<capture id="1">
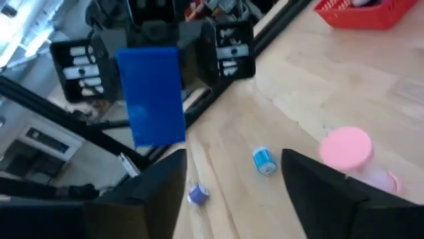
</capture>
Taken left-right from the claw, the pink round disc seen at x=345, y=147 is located 10.9 centimetres right.
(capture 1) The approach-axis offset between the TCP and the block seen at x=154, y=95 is 3.5 centimetres.
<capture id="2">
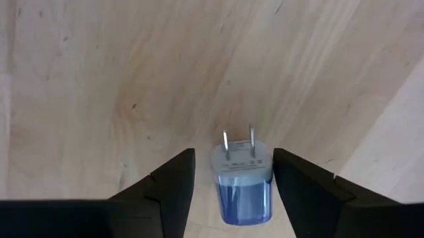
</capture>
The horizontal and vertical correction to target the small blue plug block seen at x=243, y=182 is 0.4 centimetres right and 0.5 centimetres down.
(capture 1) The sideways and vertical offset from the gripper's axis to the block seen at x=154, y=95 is 4.7 centimetres left and 2.4 centimetres up.
